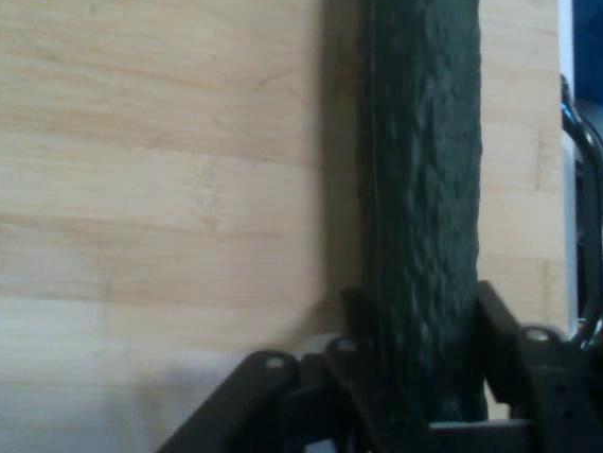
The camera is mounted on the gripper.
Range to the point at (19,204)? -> Maybe 18.5 cm.
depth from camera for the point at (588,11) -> Roughly 74.6 cm from the viewpoint.
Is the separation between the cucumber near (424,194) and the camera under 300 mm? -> Yes.
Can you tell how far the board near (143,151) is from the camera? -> Depth: 19.7 cm.
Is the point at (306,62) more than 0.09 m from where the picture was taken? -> Yes.
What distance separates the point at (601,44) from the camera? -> It's 78.5 cm away.
